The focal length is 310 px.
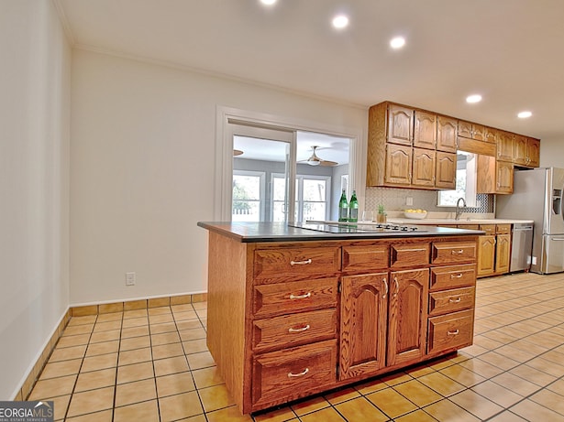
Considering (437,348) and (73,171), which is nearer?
(437,348)

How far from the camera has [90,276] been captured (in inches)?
110

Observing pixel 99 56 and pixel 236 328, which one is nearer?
pixel 236 328

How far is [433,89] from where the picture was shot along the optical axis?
3472mm

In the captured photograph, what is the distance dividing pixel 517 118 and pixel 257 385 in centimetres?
511

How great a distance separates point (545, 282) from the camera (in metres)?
4.45

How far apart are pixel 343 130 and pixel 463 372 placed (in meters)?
2.94

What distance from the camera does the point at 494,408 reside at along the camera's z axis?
1.56 meters

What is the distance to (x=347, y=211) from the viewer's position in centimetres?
248

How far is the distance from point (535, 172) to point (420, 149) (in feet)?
8.27

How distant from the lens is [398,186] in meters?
4.14

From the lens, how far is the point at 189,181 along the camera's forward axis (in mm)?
3158

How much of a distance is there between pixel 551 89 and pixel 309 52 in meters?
2.76

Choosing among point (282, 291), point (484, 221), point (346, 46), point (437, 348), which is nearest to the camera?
point (282, 291)

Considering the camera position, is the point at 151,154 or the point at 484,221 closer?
the point at 151,154

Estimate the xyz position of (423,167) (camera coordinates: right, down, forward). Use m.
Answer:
(1.94, -0.60, 4.27)

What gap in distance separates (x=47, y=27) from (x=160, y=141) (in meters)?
1.19

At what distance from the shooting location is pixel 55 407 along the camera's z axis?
1.51 metres

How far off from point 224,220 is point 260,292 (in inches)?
80.3

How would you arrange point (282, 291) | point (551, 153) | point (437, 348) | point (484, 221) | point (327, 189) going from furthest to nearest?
point (327, 189) > point (551, 153) > point (484, 221) > point (437, 348) > point (282, 291)

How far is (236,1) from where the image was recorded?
209 cm

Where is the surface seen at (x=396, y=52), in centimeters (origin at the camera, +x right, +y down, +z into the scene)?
(99, -137, 269)

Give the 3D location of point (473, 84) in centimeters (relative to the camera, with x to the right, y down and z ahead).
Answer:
(203, -134, 330)
